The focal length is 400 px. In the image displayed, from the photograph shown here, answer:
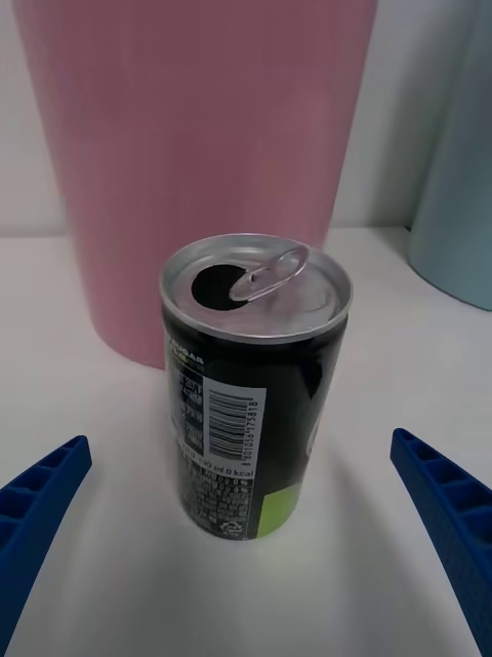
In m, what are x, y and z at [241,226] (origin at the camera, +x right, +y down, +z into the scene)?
(-0.001, -0.045, 0.172)

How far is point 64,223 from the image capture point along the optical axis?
13.64 inches

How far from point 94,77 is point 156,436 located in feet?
0.490

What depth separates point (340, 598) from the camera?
0.140 metres

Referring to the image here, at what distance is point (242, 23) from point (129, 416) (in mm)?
169

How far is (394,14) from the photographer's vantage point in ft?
0.956

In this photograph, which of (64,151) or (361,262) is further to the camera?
(361,262)

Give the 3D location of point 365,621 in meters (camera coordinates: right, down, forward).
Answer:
(0.041, 0.098, 0.135)

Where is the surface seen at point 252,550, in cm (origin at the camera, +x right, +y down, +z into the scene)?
(0.3, 8.4, 15.2)

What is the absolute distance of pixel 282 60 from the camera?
136 millimetres

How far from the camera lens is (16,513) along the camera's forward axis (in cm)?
11.6

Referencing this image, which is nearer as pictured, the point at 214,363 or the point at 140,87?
the point at 214,363

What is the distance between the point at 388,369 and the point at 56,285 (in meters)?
0.235

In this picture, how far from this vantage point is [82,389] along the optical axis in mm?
215

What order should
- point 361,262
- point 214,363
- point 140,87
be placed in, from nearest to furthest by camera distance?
point 214,363 → point 140,87 → point 361,262

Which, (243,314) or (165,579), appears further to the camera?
(165,579)

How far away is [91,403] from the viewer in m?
0.207

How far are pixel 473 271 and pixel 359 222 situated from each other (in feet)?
0.445

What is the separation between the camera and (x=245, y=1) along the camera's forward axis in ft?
0.402

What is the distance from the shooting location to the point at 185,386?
0.362 feet

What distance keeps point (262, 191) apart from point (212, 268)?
0.205 ft

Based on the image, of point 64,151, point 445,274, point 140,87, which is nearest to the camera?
point 140,87

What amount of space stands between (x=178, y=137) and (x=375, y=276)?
0.220m
